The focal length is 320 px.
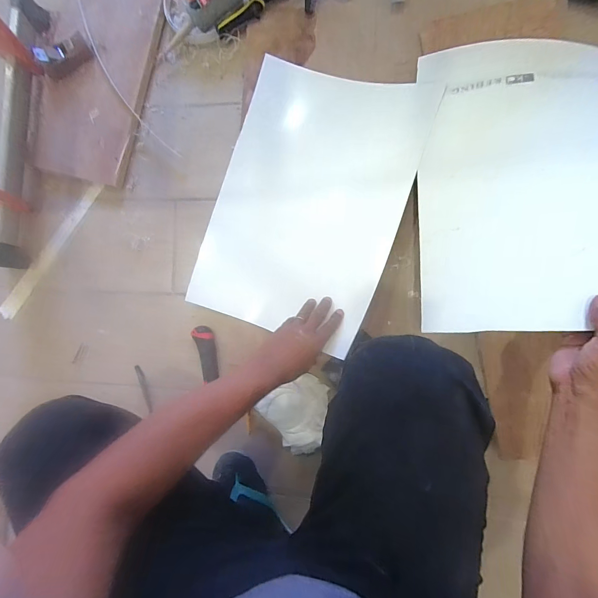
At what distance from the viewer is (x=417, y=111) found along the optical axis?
22.73 inches

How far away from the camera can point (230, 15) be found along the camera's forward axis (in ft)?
2.155

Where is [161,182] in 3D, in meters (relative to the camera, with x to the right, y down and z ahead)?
(-0.292, -0.249, 0.690)

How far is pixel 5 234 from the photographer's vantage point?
2.217 ft

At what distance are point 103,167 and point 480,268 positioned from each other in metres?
0.753

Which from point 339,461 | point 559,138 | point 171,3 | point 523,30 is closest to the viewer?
point 339,461

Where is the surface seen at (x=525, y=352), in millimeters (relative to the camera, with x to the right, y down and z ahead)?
(398, 93, 568)

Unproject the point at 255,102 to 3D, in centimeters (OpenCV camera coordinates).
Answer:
(-8.6, -39.0, 64.4)

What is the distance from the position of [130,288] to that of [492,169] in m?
0.712

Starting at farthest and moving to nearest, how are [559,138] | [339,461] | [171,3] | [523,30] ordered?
1. [171,3]
2. [523,30]
3. [559,138]
4. [339,461]

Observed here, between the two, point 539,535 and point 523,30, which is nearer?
point 539,535

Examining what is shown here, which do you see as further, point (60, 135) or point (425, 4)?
point (60, 135)

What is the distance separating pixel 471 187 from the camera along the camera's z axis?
52.4 centimetres

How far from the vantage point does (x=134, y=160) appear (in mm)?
693

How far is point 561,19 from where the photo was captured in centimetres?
60.0

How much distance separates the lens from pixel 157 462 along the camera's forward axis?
0.310 m

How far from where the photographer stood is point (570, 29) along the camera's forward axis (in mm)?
603

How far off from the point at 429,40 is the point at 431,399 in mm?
683

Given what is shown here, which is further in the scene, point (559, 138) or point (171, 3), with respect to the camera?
point (171, 3)

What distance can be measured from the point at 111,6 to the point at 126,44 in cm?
8.3

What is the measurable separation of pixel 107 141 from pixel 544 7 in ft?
2.925

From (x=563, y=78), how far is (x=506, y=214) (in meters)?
0.241

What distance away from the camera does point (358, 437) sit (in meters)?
0.300
